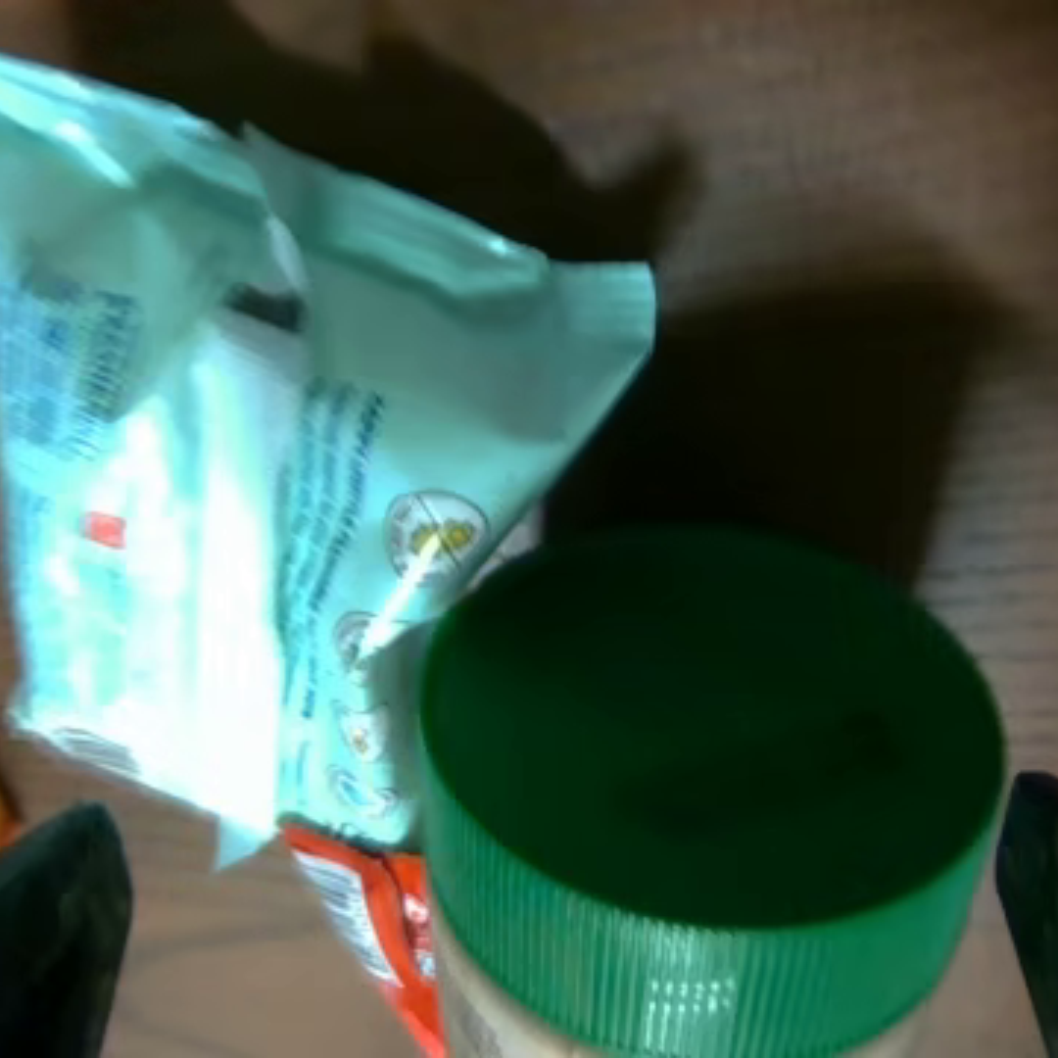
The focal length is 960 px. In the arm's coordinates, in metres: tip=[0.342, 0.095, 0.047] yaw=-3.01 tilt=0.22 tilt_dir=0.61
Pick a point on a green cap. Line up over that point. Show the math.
Green cap: pixel (709, 721)
Where the gripper would land: (539, 875)
Offset right in the image ≈ 0.014 m
Offset up in the image ≈ 0.009 m
Image right, in the arm's axes = (cos(yaw), sin(yaw)) = (cos(-3.01), sin(-3.01)) = (-0.991, -0.131)
Image up, in the arm's axes = (-sin(yaw), cos(yaw)) = (0.131, -0.991)
Move = offset right × image right + offset up × image up = 0.014 × (-0.991, -0.131) + 0.009 × (0.131, -0.991) = (-0.013, -0.011) m
Target = tip + move = (0.342, 0.095) + (-0.013, -0.011) = (0.329, 0.084) m
Length of the move = √((-0.013)² + (-0.011)²) = 0.017 m
Already lined up (within 0.02 m)? 0.017 < 0.02, so yes
